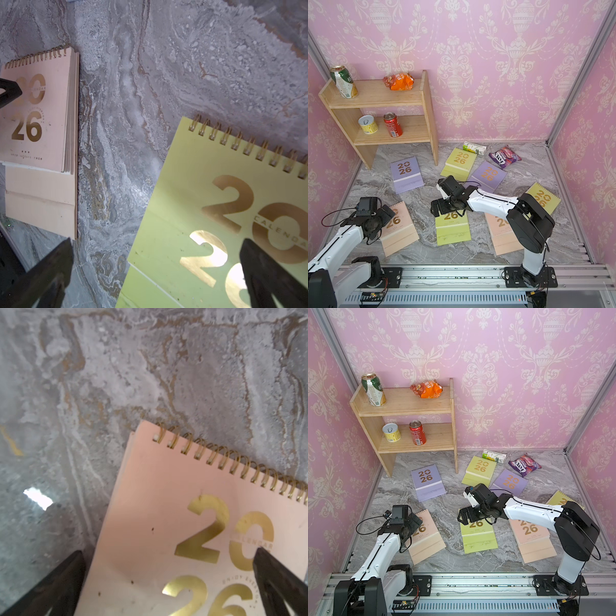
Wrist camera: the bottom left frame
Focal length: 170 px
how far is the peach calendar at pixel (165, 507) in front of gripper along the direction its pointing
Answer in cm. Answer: Roughly 1.1 cm
